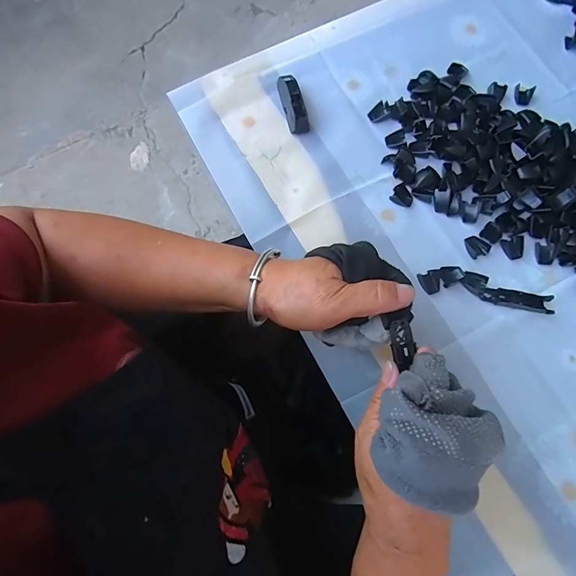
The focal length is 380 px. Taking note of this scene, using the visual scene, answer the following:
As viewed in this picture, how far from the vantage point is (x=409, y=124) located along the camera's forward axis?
0.424m

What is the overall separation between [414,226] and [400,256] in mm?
39

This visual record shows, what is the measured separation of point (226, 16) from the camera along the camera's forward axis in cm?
105.3

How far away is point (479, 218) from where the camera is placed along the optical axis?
397 millimetres

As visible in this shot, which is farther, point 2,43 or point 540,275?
point 2,43

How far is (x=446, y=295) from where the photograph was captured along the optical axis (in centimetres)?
37.3

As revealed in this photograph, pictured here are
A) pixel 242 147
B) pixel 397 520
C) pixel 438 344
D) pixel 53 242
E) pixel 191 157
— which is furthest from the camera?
pixel 191 157

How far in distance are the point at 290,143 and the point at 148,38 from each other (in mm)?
891

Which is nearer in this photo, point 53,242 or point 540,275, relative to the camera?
point 53,242

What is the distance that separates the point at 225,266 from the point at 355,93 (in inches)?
11.64

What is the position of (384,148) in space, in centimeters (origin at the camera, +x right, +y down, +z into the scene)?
(10.6, -15.4, 42.2)

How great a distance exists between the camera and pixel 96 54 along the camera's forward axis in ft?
3.380

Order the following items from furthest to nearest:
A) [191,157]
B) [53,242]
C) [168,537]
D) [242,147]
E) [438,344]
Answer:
[191,157]
[242,147]
[438,344]
[53,242]
[168,537]

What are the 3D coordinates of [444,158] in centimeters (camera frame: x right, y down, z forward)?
(17.1, -14.1, 41.7)

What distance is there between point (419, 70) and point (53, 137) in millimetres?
891

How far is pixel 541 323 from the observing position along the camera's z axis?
1.206ft

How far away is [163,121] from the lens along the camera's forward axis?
3.177 feet

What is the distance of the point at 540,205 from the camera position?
39.5 cm

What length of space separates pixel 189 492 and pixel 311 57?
461 mm

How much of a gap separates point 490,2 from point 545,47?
0.091 meters

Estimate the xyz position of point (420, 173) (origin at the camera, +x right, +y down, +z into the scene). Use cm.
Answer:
(14.0, -12.1, 40.7)

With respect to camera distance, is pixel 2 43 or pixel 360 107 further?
pixel 2 43

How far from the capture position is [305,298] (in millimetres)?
257
